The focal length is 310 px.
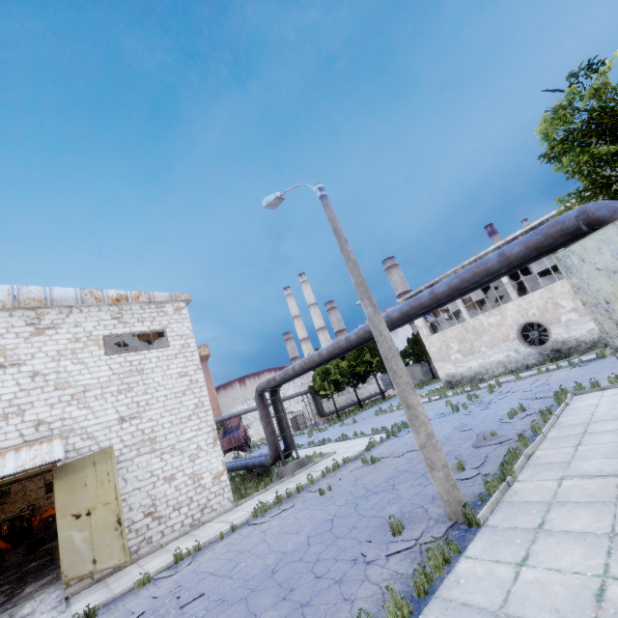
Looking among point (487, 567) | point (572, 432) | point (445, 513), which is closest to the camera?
point (487, 567)

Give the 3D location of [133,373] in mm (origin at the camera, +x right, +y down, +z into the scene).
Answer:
(-8428, 3088, 14859)

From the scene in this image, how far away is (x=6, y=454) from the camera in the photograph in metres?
11.0

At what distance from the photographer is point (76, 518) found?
11156 mm

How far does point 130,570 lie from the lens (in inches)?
434

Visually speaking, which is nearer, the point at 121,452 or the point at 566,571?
the point at 566,571

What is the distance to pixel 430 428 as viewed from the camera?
6.96 meters

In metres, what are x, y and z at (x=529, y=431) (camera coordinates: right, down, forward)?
(7.44, 4.12, 10.41)

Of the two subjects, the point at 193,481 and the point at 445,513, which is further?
the point at 193,481

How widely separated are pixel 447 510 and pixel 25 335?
16.6 metres

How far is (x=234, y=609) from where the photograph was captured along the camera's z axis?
624 centimetres

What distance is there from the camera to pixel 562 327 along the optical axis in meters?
22.8

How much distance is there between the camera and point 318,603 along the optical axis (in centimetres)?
550

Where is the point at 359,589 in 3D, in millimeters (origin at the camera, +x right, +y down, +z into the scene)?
(896, 4958, 5461)

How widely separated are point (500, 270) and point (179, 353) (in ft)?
49.2

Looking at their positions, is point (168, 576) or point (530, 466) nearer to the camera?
point (530, 466)

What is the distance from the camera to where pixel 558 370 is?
19.7 m

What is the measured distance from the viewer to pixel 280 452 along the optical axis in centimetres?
1728

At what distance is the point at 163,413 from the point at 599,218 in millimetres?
17162

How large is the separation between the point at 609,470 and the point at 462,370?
23.6 m

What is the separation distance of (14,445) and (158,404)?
5.08m

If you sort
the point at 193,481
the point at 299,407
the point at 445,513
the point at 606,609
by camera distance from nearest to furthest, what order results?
the point at 606,609, the point at 445,513, the point at 193,481, the point at 299,407

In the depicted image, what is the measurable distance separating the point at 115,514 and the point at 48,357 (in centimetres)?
710
